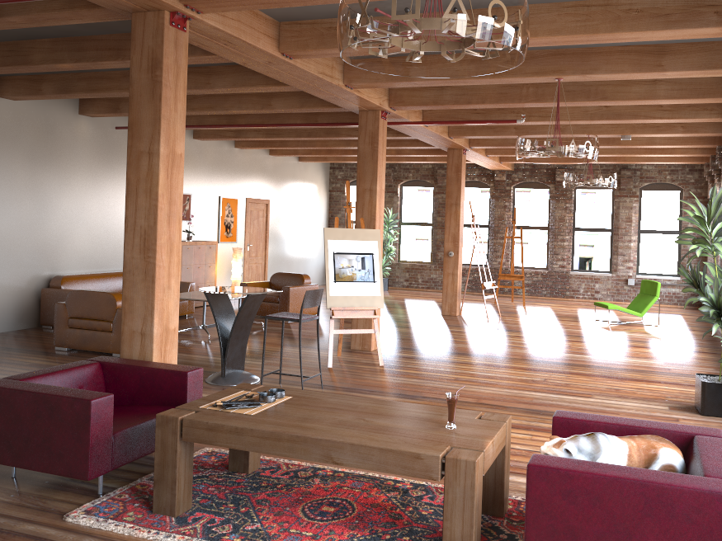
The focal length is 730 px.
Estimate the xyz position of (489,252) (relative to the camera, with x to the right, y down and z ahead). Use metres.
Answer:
(3.21, -0.44, 18.12)

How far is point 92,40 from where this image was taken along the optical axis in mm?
7184

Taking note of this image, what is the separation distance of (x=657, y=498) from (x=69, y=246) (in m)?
9.85

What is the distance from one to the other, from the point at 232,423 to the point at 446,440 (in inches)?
43.7

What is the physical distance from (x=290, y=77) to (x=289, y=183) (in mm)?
10094

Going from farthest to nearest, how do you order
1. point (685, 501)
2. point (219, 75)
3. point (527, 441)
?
point (219, 75) → point (527, 441) → point (685, 501)

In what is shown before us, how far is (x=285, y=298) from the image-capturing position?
12015 mm

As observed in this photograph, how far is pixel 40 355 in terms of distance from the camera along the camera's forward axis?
850 centimetres

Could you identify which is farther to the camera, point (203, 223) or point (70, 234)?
point (203, 223)

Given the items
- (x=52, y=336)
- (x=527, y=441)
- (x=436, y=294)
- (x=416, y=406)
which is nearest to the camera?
(x=416, y=406)

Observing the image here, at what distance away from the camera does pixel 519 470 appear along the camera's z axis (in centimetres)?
494

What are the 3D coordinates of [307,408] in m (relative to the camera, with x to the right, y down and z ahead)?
(-0.30, 0.78, 4.21)

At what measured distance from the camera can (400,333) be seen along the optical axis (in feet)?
36.3

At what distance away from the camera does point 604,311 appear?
15.2 m

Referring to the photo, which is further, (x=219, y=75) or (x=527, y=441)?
(x=219, y=75)

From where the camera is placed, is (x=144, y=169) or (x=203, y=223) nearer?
(x=144, y=169)

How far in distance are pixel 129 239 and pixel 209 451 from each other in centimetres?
160

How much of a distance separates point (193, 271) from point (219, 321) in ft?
20.4

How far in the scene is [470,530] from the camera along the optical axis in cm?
338

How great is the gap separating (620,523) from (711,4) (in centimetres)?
391

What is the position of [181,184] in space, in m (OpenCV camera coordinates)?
(-1.33, -0.64, 5.44)

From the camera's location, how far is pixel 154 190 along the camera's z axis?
5.21 m

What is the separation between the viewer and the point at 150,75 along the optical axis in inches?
204
